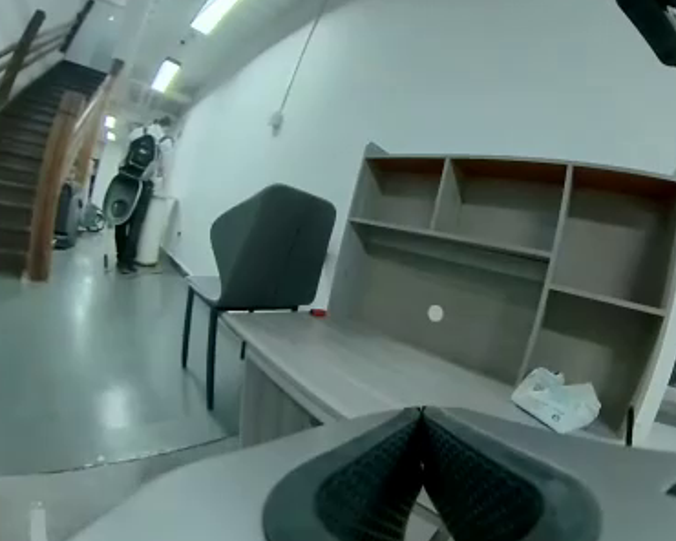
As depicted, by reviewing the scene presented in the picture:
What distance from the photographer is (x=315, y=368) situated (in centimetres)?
55.1

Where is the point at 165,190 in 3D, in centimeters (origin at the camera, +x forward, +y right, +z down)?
(391.9, -258.6, -114.3)

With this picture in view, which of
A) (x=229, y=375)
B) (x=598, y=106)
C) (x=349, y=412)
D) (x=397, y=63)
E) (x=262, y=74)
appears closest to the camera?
(x=349, y=412)

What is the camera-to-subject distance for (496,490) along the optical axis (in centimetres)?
5.7

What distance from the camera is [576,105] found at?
49.9 centimetres

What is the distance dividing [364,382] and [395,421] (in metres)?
0.457

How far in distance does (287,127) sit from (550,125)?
1379 millimetres

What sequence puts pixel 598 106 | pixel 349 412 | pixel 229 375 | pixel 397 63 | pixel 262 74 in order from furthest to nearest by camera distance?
1. pixel 262 74
2. pixel 229 375
3. pixel 397 63
4. pixel 598 106
5. pixel 349 412

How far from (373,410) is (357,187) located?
673 mm

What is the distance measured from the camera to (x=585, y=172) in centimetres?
42.8

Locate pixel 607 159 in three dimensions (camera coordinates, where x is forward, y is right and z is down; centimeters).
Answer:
(44.7, 64.6, -29.0)

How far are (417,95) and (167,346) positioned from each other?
5.310 ft

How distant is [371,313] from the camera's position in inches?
37.33

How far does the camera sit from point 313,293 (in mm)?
1075

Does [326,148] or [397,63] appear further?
[326,148]

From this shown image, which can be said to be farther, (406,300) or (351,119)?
(351,119)

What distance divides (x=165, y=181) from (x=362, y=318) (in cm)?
424.0

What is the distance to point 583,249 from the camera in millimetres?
486

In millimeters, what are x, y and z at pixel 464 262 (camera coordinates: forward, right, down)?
(707, 349, -24)

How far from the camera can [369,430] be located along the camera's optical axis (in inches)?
3.50

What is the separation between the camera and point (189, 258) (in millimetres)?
2651

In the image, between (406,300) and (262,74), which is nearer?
(406,300)

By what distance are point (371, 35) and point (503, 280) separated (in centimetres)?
132.1
